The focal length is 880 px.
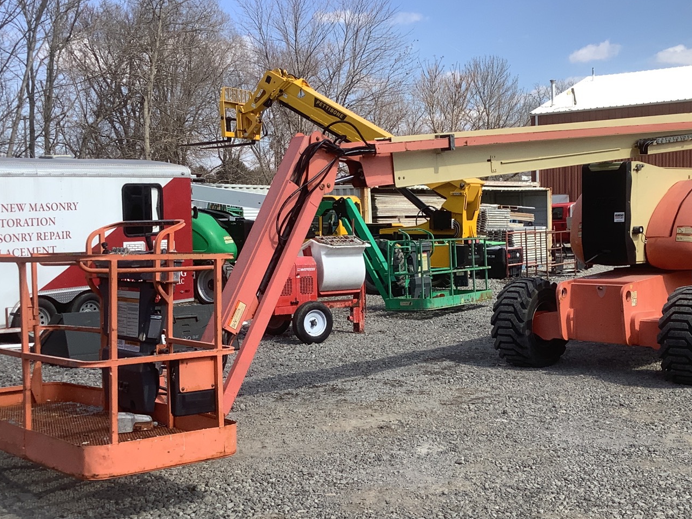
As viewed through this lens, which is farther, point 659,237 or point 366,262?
point 366,262

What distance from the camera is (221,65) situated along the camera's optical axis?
1202 inches

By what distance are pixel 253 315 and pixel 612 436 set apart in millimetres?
3085

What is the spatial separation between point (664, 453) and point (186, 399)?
363 centimetres

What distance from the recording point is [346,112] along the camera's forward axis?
13.8m

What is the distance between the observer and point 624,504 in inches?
214

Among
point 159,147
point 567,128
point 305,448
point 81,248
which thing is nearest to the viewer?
point 305,448

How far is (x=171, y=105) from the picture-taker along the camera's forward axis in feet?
93.5

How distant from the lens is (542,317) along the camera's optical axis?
9.90 meters

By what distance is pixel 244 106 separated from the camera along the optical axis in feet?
54.3

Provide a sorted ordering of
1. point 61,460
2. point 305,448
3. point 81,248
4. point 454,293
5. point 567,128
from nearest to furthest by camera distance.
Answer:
point 61,460 < point 305,448 < point 567,128 < point 81,248 < point 454,293

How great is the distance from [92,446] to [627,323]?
6.09 meters

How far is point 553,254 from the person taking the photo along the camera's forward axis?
23.4 meters

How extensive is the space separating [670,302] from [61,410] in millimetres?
5938

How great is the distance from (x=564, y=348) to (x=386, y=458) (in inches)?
174

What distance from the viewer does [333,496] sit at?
19.0 feet

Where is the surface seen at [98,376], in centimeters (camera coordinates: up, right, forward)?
(-142, -299, 1077)

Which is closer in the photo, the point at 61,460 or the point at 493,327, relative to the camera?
the point at 61,460

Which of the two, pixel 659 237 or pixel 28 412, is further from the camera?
pixel 659 237

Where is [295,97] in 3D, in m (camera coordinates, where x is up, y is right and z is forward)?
(2.76, -0.84, 15.19)

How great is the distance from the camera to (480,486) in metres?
5.87

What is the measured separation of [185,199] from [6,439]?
8.38 metres

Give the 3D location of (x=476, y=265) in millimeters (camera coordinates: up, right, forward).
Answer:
(-106, 2453, 16379)
